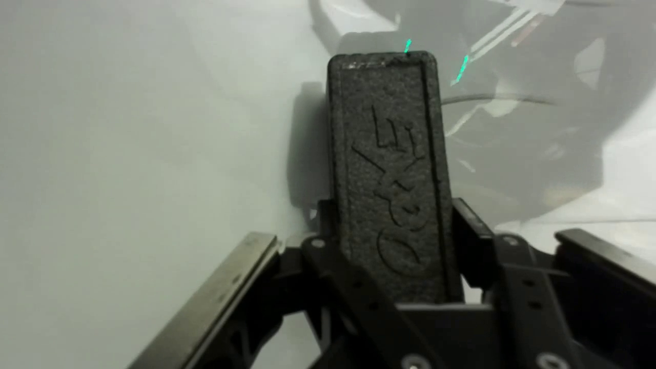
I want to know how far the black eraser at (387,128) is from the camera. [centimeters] 16.3 centimeters.
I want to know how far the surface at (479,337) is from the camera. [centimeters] 8.7 centimeters.
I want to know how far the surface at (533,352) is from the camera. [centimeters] 7.3 centimeters.
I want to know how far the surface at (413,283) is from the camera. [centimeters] 15.2 centimeters.
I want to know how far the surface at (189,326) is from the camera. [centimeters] 8.6 centimeters.
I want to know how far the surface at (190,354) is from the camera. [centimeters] 7.9 centimeters.
